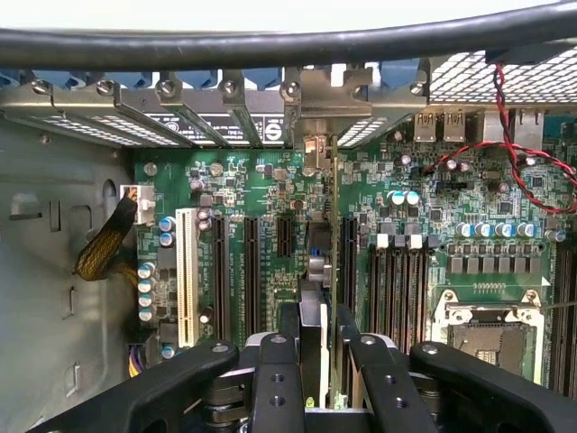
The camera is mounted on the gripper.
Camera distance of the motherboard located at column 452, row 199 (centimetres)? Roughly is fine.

About 23 centimetres from the camera.

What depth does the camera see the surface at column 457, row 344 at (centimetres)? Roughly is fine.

It's roughly 23 centimetres from the lens.

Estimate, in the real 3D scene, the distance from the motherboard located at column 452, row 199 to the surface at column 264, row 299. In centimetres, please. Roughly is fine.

They're about 14 centimetres apart.

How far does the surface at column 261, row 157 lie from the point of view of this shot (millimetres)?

226 millimetres from the camera.

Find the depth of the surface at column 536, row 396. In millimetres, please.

Estimated at 80 millimetres.

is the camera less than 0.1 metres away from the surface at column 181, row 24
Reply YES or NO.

YES

